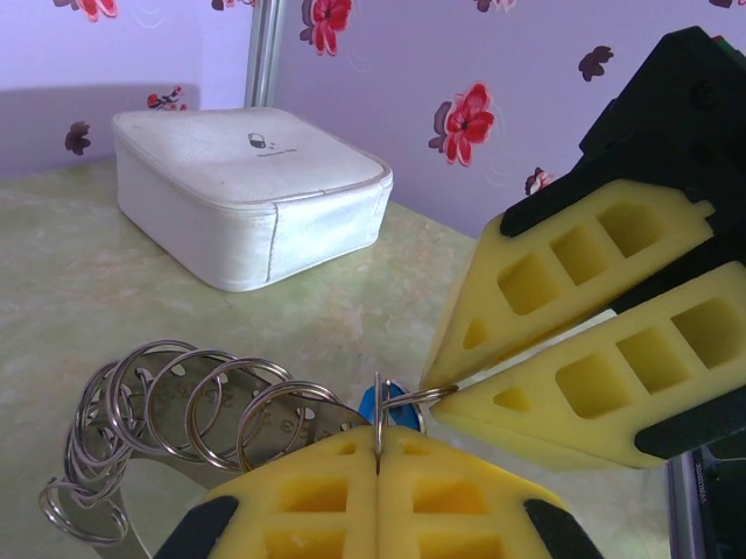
### What's the white box's width?
[a] 15 cm
[b] 30 cm
b

### Please report the distance between the lens and the white box.
[a] 40 cm
[b] 10 cm
[c] 80 cm
[d] 20 cm
a

